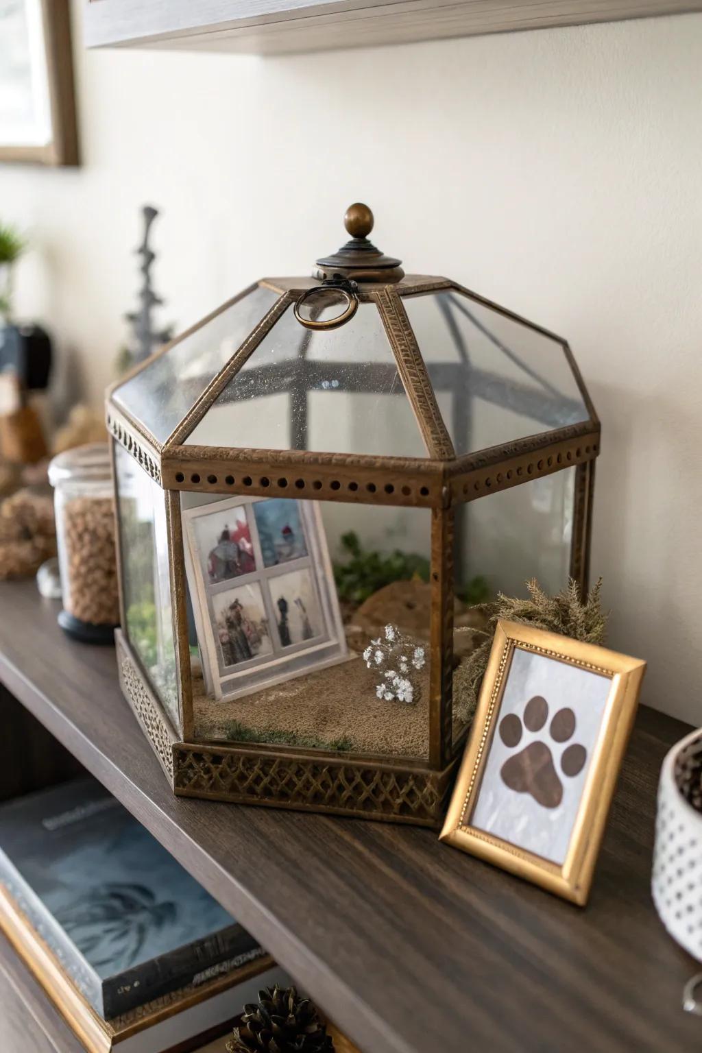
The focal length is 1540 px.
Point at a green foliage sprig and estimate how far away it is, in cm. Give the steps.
Position in the image: (389, 571)
Edge pixels: (334, 565), (489, 589)
Apparent span = sqrt((489 - 334)^2 + (589 - 565)^2) = 157 px
True span: about 11.0 cm
Distance = focal length * true span / apparent span = 1540 * 11.0 / 157 = 107.9 cm
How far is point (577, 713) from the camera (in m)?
0.808
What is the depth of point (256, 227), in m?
1.233
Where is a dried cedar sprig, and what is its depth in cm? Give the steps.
Position in the image: (538, 617)
Edge pixels: (454, 672), (601, 589)
Apparent span = sqrt((601 - 454)^2 + (672 - 589)^2) = 169 px
True span: about 9.6 cm
Distance = focal length * true span / apparent span = 1540 * 9.6 / 169 = 87.5 cm
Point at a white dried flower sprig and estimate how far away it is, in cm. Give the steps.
Position in the image: (396, 666)
Edge pixels: (386, 626), (406, 703)
Apparent span = sqrt((406 - 386)^2 + (703 - 626)^2) = 80 px
True span: about 4.7 cm
Distance = focal length * true span / apparent span = 1540 * 4.7 / 80 = 90.5 cm
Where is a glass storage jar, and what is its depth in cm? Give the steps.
Position in the image: (86, 542)
Edge pixels: (80, 448), (92, 642)
Apparent span = sqrt((92 - 80)^2 + (642 - 448)^2) = 194 px
True span: about 14.1 cm
Distance = focal length * true span / apparent span = 1540 * 14.1 / 194 = 111.9 cm
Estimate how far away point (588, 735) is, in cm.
80.2
